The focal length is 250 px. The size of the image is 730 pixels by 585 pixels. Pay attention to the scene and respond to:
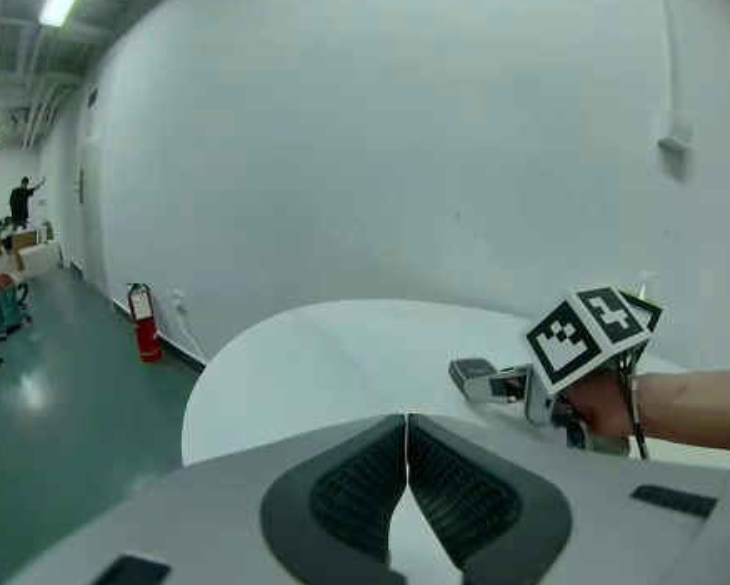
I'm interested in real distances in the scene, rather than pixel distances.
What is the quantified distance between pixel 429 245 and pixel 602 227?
0.455 meters

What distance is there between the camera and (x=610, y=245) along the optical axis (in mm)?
451

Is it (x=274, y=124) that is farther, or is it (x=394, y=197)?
(x=274, y=124)

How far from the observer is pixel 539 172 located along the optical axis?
48.5 cm

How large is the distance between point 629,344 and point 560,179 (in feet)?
1.769

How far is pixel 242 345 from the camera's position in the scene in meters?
0.368

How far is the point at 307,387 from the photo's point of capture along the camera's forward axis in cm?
30.7

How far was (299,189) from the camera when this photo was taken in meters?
0.747

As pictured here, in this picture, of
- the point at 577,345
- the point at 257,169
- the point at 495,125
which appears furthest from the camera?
the point at 257,169

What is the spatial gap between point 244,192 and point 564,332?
974 millimetres

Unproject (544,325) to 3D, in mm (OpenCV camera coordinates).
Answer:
(151, 29, 181)

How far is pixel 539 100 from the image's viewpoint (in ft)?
1.417

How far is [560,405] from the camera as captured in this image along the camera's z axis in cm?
16.7

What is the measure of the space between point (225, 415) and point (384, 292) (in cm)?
53.9

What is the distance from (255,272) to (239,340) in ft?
1.915

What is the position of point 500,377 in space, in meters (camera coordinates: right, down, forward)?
(0.143, 0.092, 0.238)

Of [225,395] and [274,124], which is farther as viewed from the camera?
[274,124]

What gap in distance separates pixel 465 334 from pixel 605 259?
433 mm

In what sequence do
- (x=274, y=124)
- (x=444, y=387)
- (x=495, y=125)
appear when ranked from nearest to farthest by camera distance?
1. (x=444, y=387)
2. (x=495, y=125)
3. (x=274, y=124)

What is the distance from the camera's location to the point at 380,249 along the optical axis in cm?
69.7

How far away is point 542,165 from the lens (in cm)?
47.7

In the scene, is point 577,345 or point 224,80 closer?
point 577,345

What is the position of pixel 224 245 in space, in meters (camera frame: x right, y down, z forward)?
(-0.556, -0.180, 0.944)
